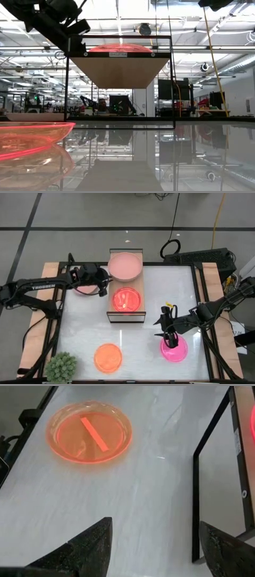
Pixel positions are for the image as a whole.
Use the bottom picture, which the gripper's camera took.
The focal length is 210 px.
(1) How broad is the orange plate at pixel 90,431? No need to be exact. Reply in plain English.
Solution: Looks like 0.15 meters.
